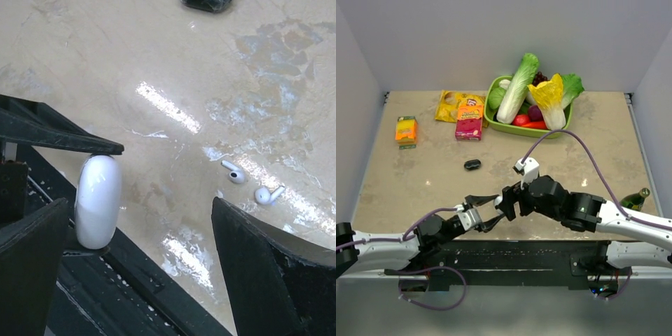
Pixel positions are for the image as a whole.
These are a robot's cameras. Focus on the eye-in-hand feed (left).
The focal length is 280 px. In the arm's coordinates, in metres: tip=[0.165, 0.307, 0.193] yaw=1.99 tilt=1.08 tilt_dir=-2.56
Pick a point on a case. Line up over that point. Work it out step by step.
Case: at (97, 202)
Spot straight below the gripper: (185, 214)
Error right in the image: about -0.020 m
Error up in the image: about 0.001 m
Image right, in the arm's axes = (cos(yaw), sin(yaw)) = (cos(1.99), sin(1.99)) = (-0.407, 0.913)
Image up, in the arm's axes = (-sin(yaw), cos(yaw)) = (-0.913, -0.407)
Move = error right * image right + error up * image up = -0.020 * (-0.407, 0.913) + 0.001 * (-0.913, -0.407) = (0.007, -0.019) m
New position = tip + move = (0.165, 0.307) + (0.007, -0.019) = (0.172, 0.288) m
Length of the move = sqrt(0.007^2 + (-0.019)^2) = 0.02025 m
Lined up before the move (within 0.02 m)? 0.02025 >= 0.02, so no
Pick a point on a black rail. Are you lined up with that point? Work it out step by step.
Black rail: at (143, 280)
Spot straight below the gripper: (185, 214)
Error right in the image: about -0.052 m
Error up in the image: about -0.077 m
Image right, in the arm's axes = (cos(yaw), sin(yaw)) = (cos(1.99), sin(1.99)) = (-0.407, 0.913)
Image up, in the arm's axes = (-sin(yaw), cos(yaw)) = (-0.913, -0.407)
Move = error right * image right + error up * image up = -0.052 * (-0.407, 0.913) + (-0.077) * (-0.913, -0.407) = (0.091, -0.016) m
New position = tip + move = (0.165, 0.307) + (0.091, -0.016) = (0.256, 0.291) m
Length of the move = sqrt(0.091^2 + (-0.016)^2) = 0.092 m
Lined up (within 0.02 m)? 0.092 >= 0.02, so no
